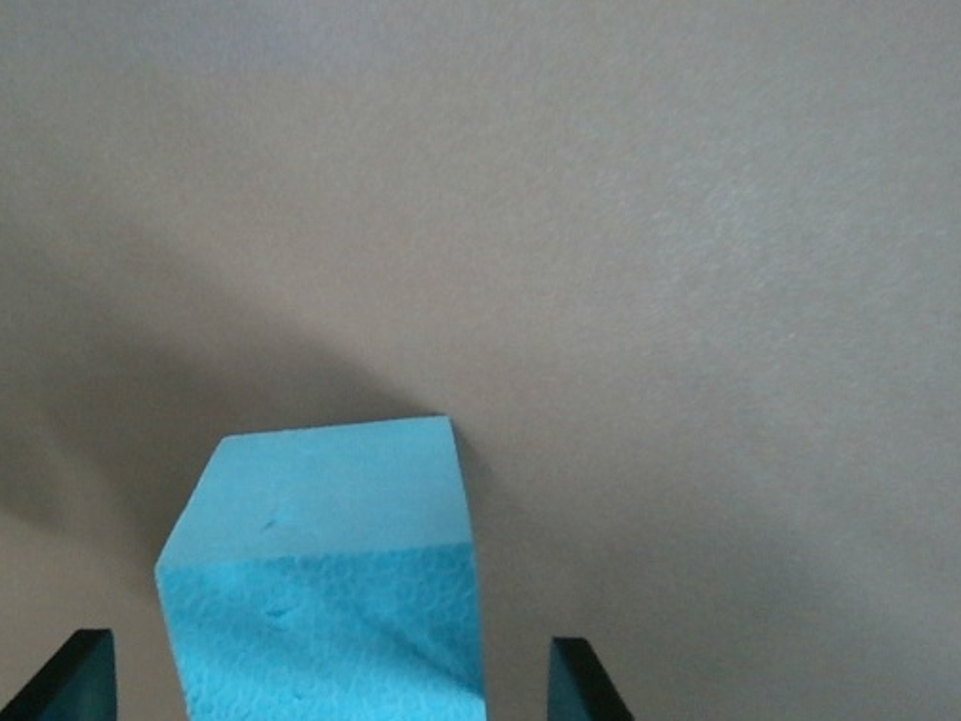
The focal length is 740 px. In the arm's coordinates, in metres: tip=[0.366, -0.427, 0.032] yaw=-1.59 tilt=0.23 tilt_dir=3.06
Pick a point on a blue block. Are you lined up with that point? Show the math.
Blue block: pixel (332, 632)
Going straight down, the gripper lands at: (333, 673)
Gap right in the image ≈ 0.002 m
Gap up in the image ≈ 0.025 m
Image right, in the arm's axes = (cos(yaw), sin(yaw)) = (cos(-1.59), sin(-1.59)) = (-0.019, -1.000)
Image up, in the arm's axes = (-sin(yaw), cos(yaw)) = (1.000, -0.019)
Move = gap right * image right + gap up * image up = 0.002 * (-0.019, -1.000) + 0.025 * (1.000, -0.019) = (0.025, -0.002) m
Goal = tip + move = (0.366, -0.427) + (0.025, -0.002) = (0.391, -0.429) m
Distance to move = sqrt(0.025^2 + (-0.002)^2) = 0.025 m
Lined up (within 0.02 m)? 0.025 >= 0.02, so no
